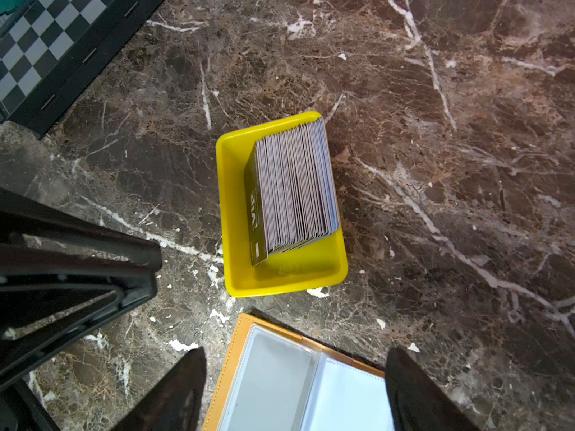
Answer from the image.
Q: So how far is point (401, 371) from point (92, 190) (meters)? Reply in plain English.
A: The distance is about 0.353m.
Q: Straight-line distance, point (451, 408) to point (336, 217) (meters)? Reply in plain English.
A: Roughly 0.121m in a straight line.
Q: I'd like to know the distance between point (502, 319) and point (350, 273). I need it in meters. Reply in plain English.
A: My estimate is 0.116m.
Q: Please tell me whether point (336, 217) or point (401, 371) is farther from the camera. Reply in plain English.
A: Point (336, 217), it's more distant.
